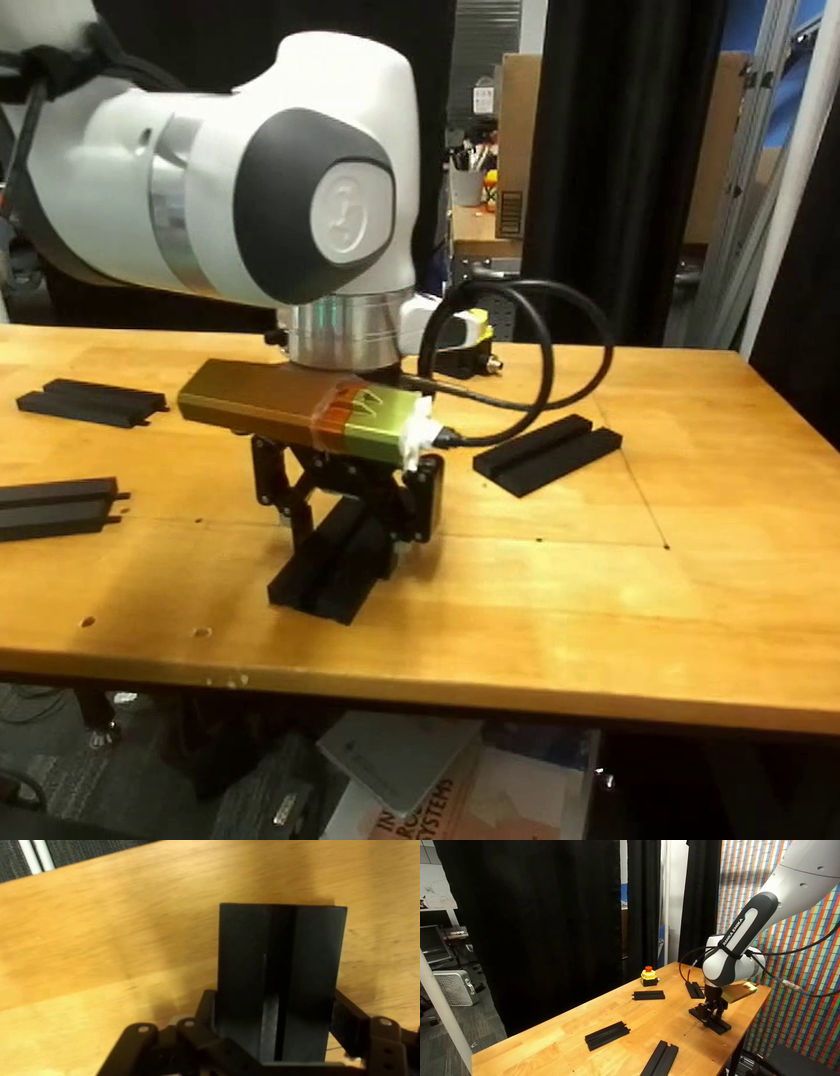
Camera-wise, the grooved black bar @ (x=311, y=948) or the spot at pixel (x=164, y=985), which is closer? grooved black bar @ (x=311, y=948)
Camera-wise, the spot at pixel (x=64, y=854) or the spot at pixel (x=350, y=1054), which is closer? spot at pixel (x=350, y=1054)
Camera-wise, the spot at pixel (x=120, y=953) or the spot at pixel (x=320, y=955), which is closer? spot at pixel (x=320, y=955)
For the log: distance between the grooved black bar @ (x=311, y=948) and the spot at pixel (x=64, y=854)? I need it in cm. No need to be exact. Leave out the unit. 108
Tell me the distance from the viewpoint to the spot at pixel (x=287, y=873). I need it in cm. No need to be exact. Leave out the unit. 14
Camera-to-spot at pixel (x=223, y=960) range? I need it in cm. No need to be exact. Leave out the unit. 14
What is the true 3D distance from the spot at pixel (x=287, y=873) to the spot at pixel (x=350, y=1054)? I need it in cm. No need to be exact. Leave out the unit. 10
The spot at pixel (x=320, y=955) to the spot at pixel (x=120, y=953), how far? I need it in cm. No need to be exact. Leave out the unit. 11
